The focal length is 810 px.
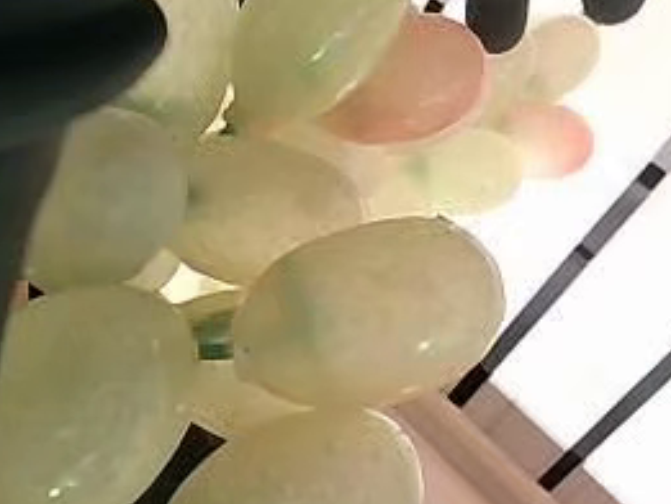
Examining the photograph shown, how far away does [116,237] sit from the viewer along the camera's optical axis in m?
0.089

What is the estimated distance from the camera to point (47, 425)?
0.077 metres

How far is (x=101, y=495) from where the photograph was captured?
0.266 ft

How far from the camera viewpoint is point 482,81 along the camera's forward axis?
0.141 m

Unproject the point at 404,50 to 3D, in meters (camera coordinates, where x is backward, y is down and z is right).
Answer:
(-0.131, -0.033, 0.011)

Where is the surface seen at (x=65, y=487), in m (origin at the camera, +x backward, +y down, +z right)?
(-0.078, 0.021, -0.024)

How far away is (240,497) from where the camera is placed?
0.094 m

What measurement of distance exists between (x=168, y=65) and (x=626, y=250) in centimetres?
37.7

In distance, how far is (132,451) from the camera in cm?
8.2

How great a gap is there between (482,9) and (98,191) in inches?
4.62

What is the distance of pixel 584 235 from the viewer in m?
0.444

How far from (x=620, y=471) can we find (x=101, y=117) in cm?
46.4

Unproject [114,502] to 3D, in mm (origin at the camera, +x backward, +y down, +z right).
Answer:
(-83, 24, -21)

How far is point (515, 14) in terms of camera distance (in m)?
0.178

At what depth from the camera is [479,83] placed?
0.140 metres
